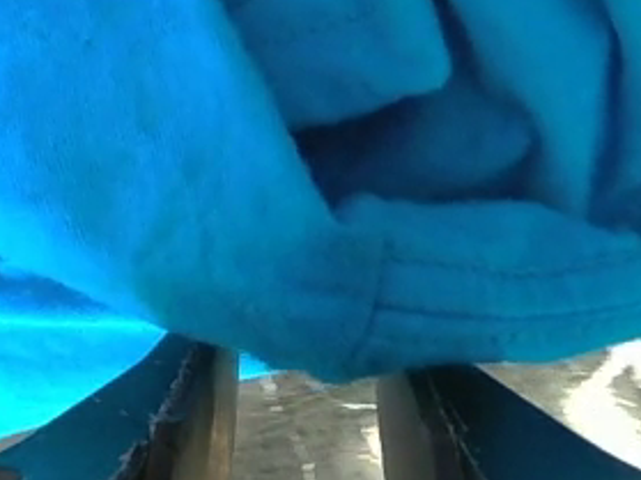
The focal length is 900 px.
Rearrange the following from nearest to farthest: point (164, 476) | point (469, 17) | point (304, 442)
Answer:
point (164, 476)
point (469, 17)
point (304, 442)

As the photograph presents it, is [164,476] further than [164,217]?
No

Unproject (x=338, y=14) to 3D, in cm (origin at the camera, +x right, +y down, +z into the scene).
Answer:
(0.2, -2.8, 11.2)

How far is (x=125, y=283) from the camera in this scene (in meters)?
0.118

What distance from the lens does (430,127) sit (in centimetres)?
11.7

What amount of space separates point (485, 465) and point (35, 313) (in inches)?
3.51

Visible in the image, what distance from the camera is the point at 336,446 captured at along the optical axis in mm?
179

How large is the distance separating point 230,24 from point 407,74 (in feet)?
0.077

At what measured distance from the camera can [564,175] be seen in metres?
0.112

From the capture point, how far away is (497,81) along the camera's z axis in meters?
0.112

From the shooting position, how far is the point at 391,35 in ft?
0.366

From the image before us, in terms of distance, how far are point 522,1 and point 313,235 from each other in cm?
3.8

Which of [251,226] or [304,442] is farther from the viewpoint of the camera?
[304,442]

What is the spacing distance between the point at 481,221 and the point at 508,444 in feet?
0.115

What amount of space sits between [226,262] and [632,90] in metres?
0.054

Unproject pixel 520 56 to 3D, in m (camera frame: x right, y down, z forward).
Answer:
(0.024, -0.022, 0.108)

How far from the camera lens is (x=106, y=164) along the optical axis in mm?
116

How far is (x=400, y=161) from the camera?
11.9 cm

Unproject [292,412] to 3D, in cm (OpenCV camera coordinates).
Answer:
(-0.5, 3.3, 17.6)

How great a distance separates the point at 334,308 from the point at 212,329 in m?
0.016

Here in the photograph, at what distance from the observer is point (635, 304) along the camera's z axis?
0.113m

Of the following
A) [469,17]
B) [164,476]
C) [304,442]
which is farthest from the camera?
[304,442]

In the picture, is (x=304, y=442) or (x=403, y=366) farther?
(x=304, y=442)
